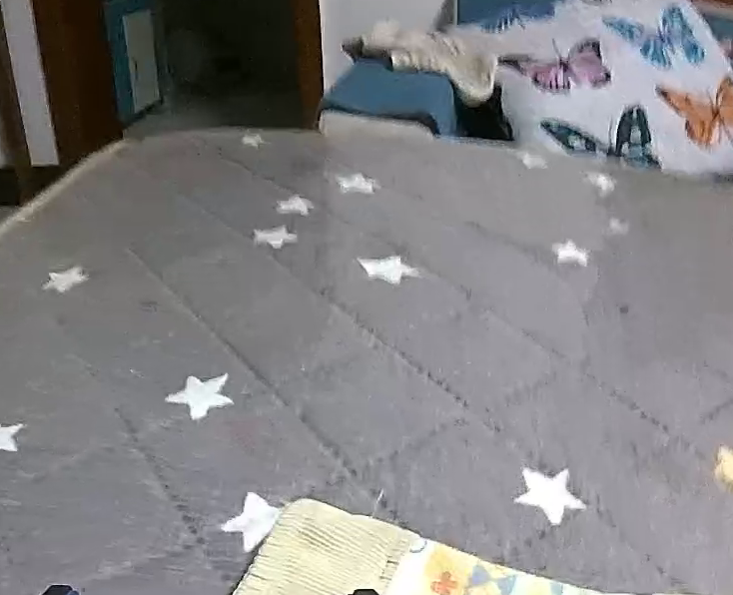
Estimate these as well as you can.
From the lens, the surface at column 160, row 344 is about 30.2 centimetres away.
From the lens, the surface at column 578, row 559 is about 20.4 centimetres away.
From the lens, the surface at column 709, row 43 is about 147.7 centimetres away.
